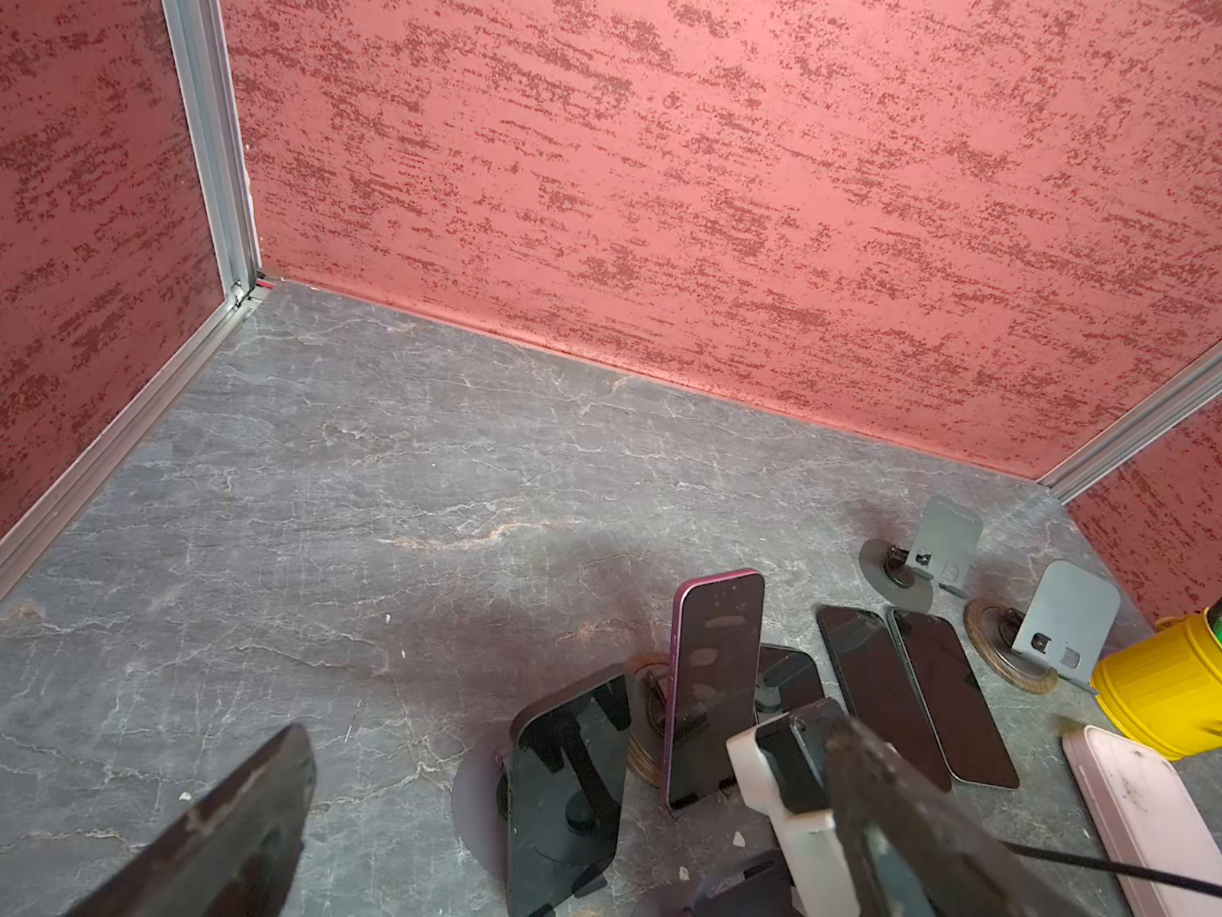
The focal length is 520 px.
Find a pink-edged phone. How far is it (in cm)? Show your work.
Location: (719, 603)
Edges: (703, 796), (720, 574)
Size in the image = √((720 − 703)² + (796 − 574)²) = 223 px
True size ≈ 14.9 cm
Distance from the camera = focal length × true size ÷ size in the image = 520 × 14.9 ÷ 223 = 34.7 cm
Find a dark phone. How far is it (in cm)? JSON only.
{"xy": [974, 746], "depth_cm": 44.6}
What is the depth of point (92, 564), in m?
0.362
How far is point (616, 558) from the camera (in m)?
0.484
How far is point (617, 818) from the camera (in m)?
0.308
